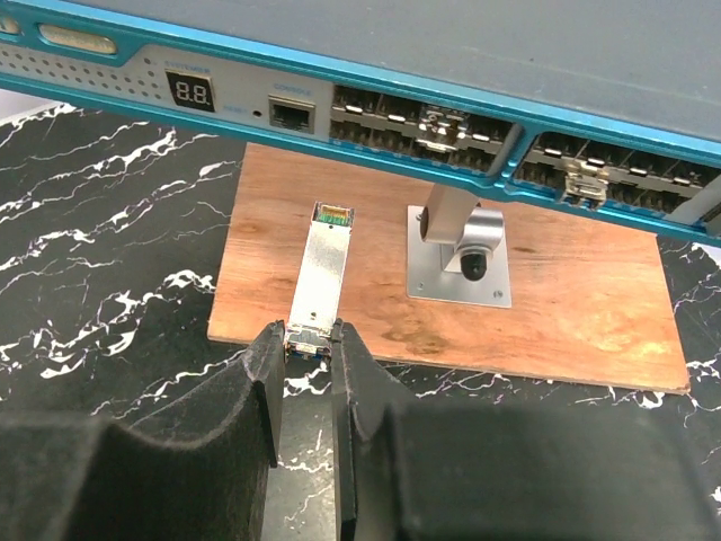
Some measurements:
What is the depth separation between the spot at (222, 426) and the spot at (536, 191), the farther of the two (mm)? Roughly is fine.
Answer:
Approximately 112 millimeters.
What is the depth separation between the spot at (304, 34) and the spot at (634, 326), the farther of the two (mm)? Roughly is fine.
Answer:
Approximately 327 millimeters.
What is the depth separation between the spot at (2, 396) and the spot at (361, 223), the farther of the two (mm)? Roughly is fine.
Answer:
Approximately 107 millimeters.
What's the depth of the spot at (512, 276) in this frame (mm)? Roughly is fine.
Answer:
Approximately 478 millimeters.
